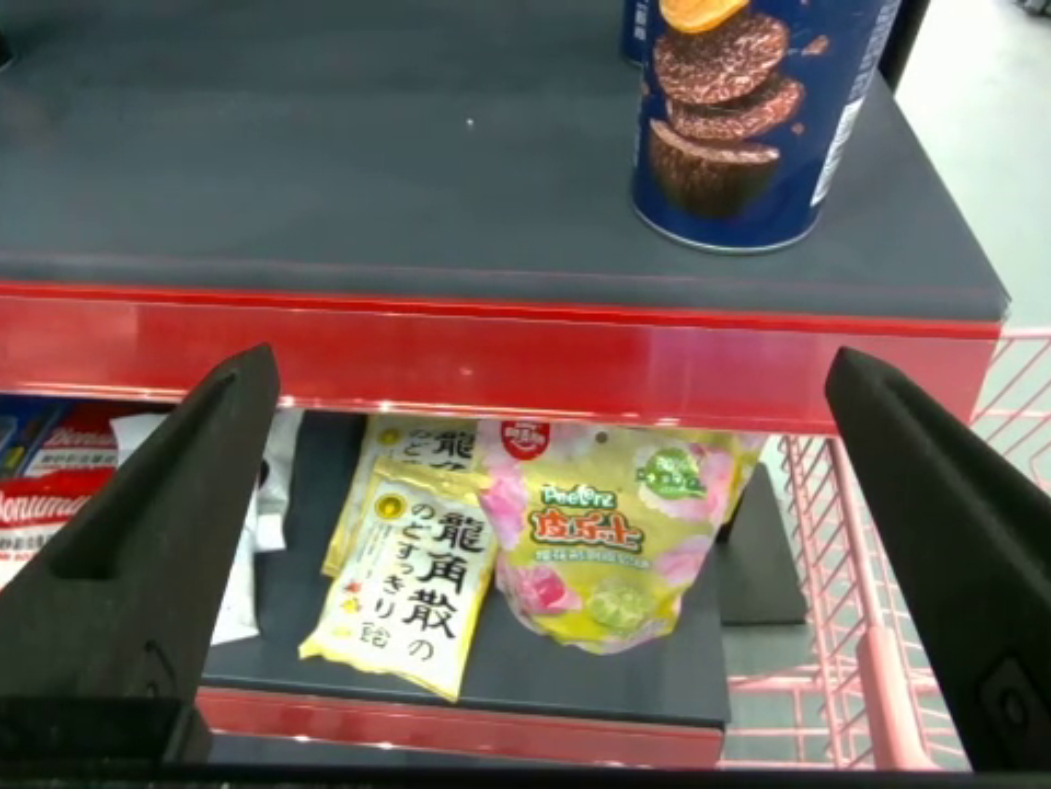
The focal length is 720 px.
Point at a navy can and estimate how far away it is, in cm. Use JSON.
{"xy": [763, 64], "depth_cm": 19.1}
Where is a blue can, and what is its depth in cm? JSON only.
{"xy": [625, 44], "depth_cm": 34.2}
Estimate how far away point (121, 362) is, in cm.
24.5
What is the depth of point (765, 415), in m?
0.23
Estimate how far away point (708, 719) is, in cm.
54.8
